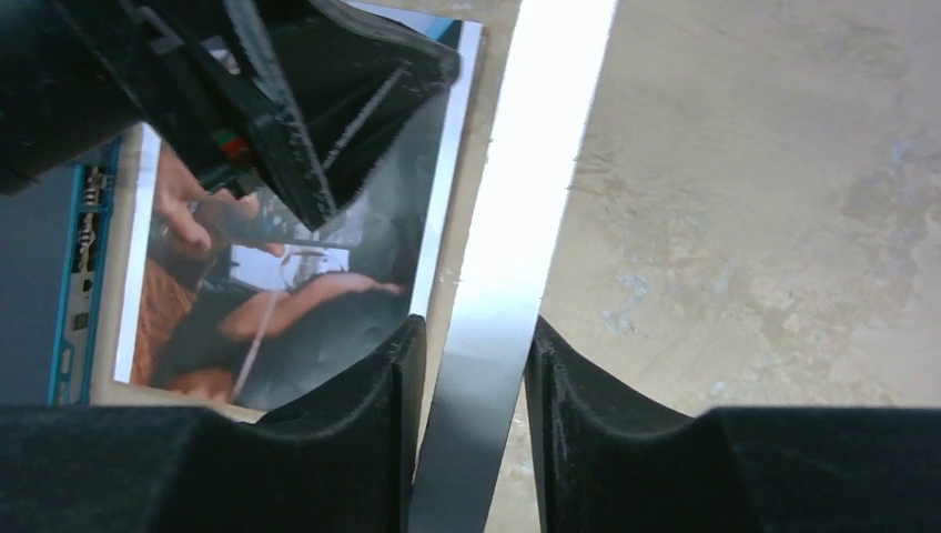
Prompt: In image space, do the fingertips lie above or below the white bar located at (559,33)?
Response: below

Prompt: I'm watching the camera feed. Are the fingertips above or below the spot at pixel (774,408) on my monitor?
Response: above

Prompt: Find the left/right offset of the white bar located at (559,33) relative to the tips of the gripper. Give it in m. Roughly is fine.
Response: 0.02m to the right

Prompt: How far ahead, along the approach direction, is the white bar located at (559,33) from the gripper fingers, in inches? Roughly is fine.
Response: roughly 1in

